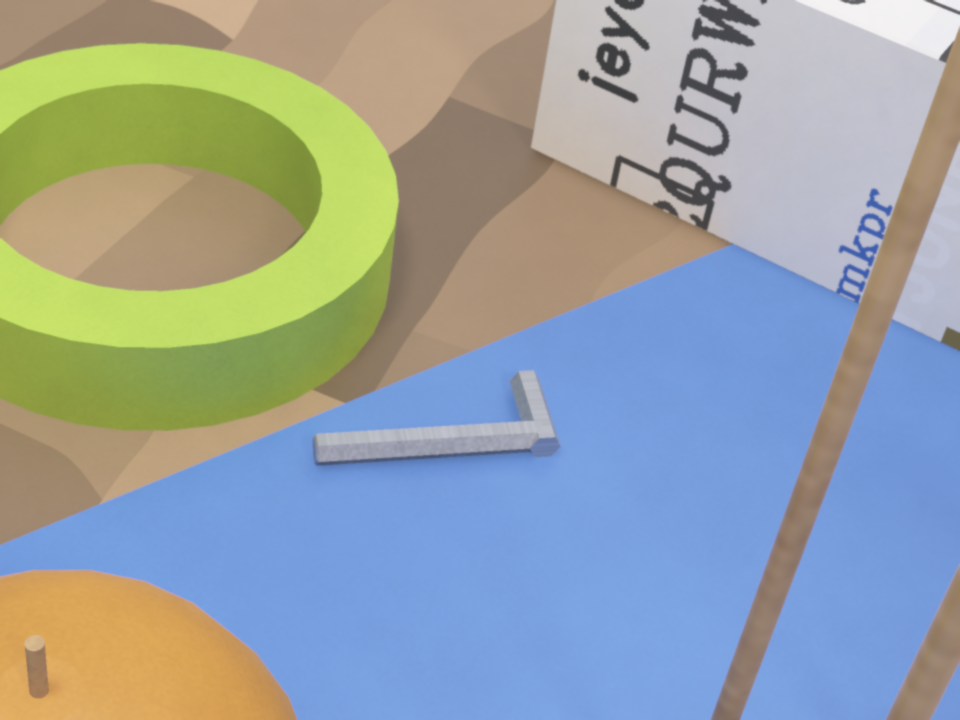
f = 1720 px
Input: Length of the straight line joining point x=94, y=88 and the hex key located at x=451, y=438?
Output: 12.7 cm
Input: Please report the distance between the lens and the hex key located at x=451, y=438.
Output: 36.1 cm
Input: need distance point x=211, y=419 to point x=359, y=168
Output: 7.2 cm
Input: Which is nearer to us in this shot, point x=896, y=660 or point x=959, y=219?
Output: point x=896, y=660
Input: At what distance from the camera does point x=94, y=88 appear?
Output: 40.8 cm
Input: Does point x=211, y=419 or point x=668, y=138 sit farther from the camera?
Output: point x=668, y=138
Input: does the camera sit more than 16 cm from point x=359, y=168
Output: yes
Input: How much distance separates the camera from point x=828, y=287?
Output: 42.2 cm
